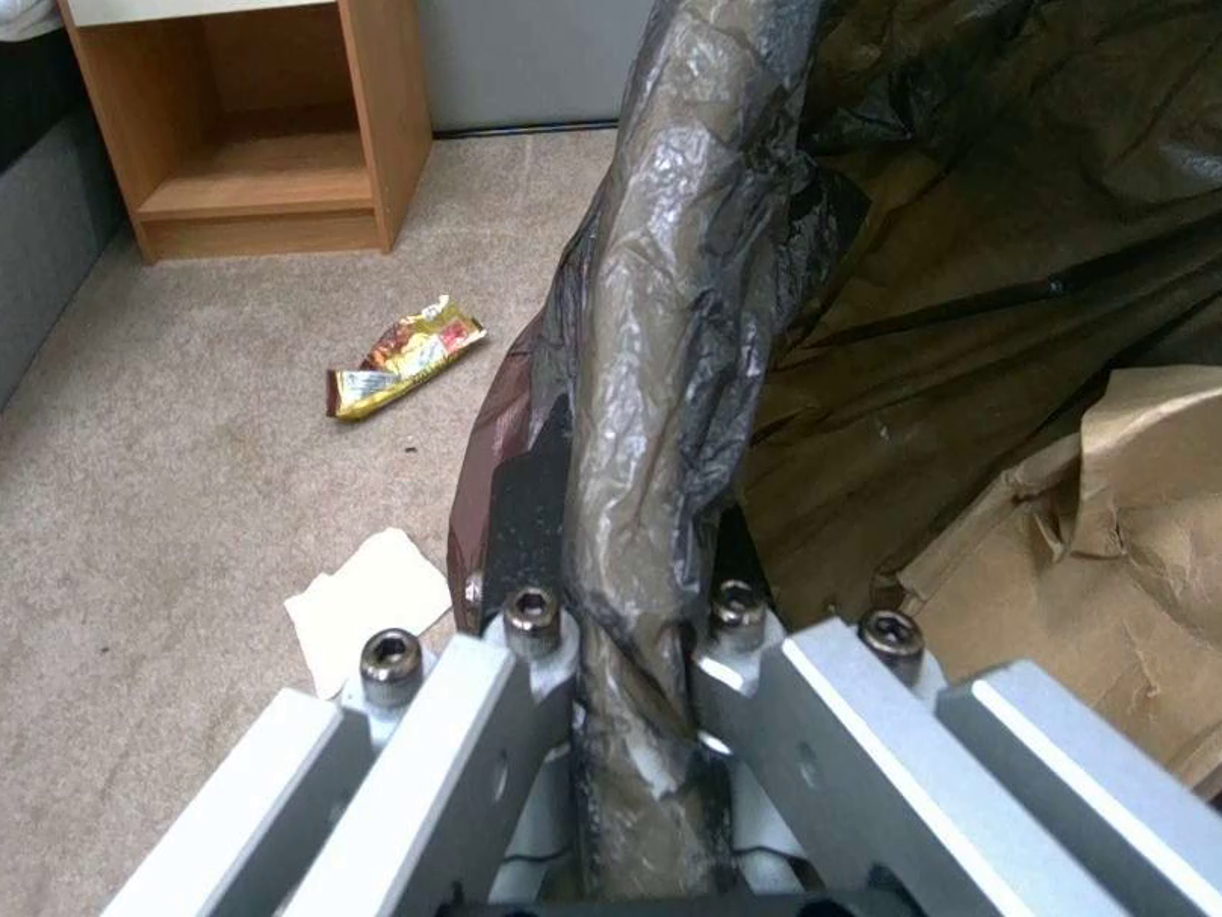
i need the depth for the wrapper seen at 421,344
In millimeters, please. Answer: 856 mm
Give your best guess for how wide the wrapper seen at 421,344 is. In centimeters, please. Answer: 7.3 cm
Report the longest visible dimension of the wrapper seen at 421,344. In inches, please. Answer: 7.2 in
